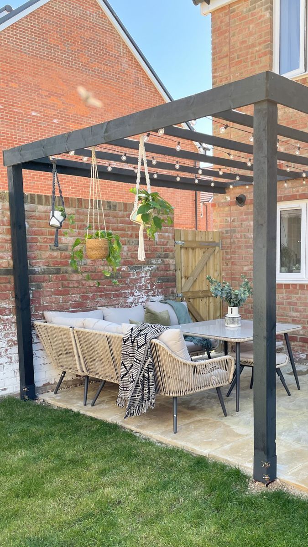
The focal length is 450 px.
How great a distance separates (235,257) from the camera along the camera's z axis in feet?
23.5

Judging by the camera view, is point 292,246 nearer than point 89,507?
No

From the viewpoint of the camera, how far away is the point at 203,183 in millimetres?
6500

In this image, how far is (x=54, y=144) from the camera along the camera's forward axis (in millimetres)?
3941

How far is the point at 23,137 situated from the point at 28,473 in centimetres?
878

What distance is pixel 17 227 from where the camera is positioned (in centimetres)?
453

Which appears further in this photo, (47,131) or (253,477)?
(47,131)

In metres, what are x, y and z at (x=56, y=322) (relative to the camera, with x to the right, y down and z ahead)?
(-1.03, 0.51, 4.70)

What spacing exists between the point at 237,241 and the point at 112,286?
2429 mm

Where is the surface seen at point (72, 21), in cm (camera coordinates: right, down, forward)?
(-200, -623, 1100)

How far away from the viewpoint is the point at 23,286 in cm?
457

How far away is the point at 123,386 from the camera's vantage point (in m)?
3.75

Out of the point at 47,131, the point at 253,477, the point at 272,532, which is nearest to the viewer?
the point at 272,532

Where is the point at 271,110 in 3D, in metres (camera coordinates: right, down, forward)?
(0.69, -0.96, 2.63)

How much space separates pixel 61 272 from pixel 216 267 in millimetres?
2989

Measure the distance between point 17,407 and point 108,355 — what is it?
1161mm

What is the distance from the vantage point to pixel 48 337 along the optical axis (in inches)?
185

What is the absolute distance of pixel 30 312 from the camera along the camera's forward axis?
4.75 m

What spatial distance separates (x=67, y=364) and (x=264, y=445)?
248 centimetres

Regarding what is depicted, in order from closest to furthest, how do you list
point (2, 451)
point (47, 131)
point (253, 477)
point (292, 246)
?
point (253, 477), point (2, 451), point (292, 246), point (47, 131)

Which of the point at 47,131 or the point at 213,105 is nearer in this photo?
the point at 213,105

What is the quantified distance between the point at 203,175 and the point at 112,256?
193cm

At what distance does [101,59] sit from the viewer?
38.1 feet
